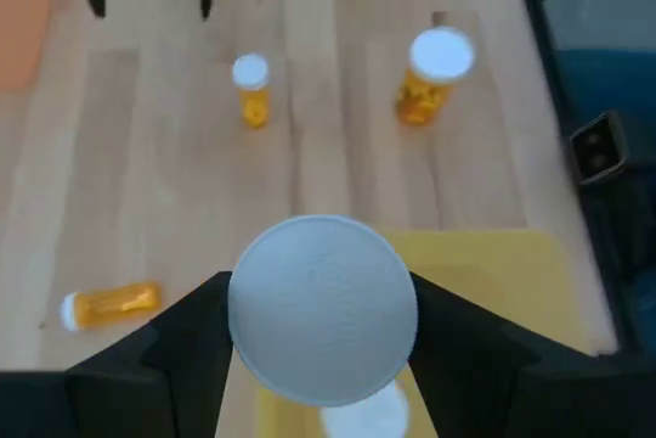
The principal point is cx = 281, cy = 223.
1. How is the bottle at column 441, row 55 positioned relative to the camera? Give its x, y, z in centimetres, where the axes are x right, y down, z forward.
11.6, -12.1, 28.3
